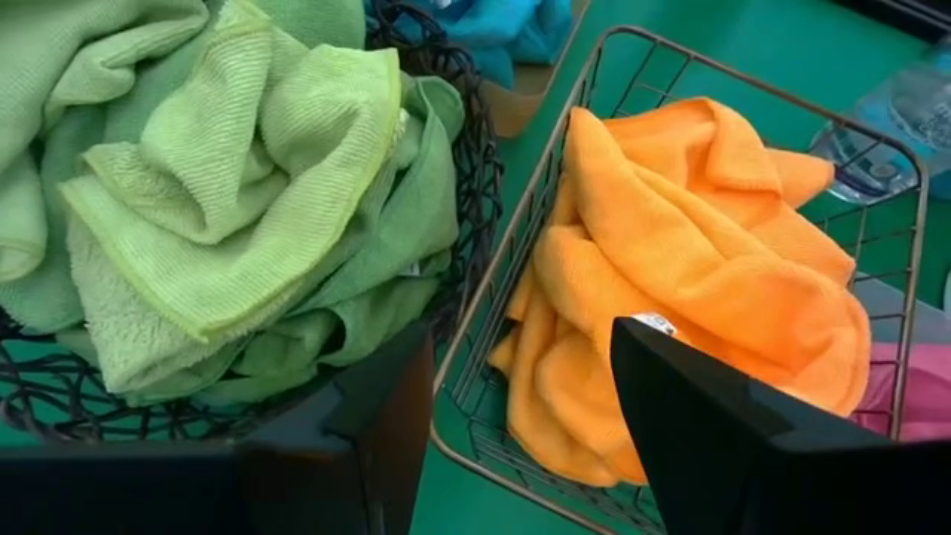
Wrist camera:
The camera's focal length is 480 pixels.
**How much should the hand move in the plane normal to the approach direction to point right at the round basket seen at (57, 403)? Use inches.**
left: 8.5 / down: 3.6

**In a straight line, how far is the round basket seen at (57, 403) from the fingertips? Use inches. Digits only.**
10.1

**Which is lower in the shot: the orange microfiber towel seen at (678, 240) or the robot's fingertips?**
the robot's fingertips

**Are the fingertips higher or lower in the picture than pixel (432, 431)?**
higher

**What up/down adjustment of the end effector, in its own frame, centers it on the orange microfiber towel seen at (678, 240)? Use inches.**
down: 1.1

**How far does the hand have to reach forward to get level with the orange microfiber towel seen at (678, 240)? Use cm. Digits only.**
17.3

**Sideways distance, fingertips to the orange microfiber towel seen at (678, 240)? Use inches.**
right: 4.3

